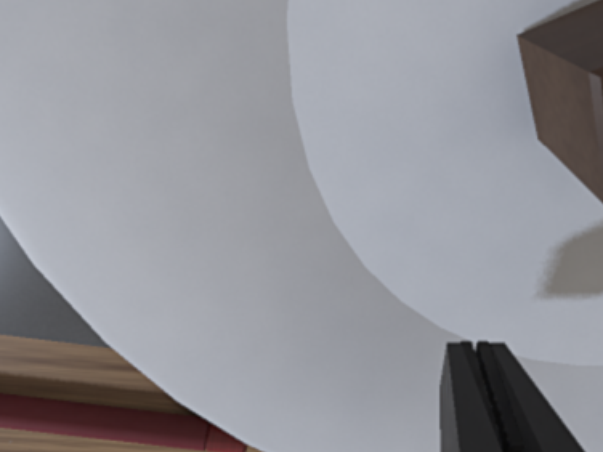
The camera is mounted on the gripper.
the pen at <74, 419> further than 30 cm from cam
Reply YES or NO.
NO
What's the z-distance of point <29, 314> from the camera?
11.9 cm
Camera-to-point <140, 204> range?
8.5 cm
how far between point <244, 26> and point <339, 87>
1.8 cm
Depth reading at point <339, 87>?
7.8 cm
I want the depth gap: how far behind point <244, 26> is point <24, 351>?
5.5 cm
